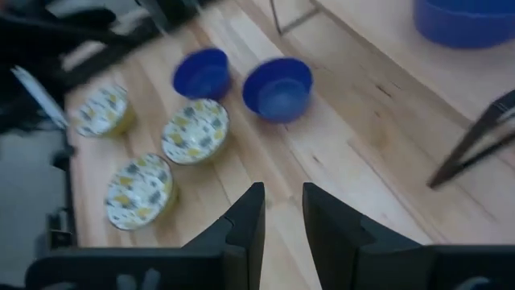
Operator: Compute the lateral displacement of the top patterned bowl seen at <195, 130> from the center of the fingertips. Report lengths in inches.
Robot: left by 4.9
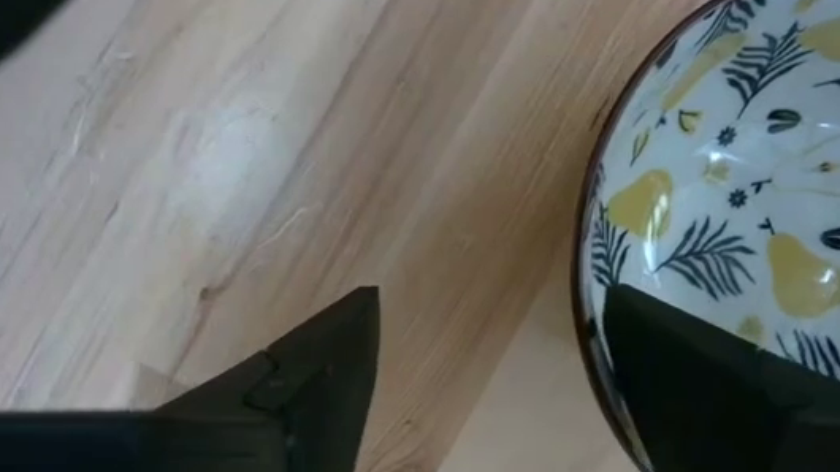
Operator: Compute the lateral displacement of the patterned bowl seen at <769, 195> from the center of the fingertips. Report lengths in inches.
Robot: right by 3.2
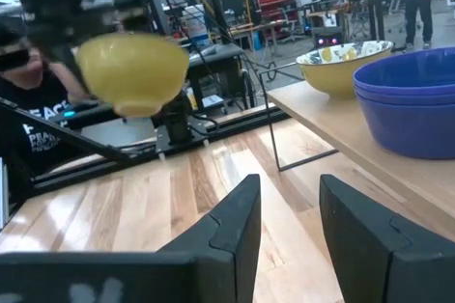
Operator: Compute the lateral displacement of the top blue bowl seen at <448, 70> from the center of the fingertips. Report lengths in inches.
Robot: right by 6.2
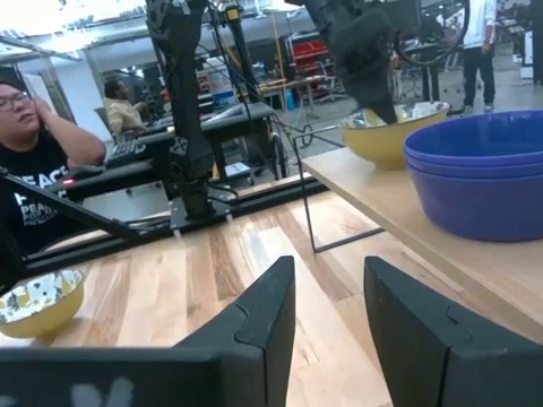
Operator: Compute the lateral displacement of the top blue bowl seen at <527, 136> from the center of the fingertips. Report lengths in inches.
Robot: right by 6.5
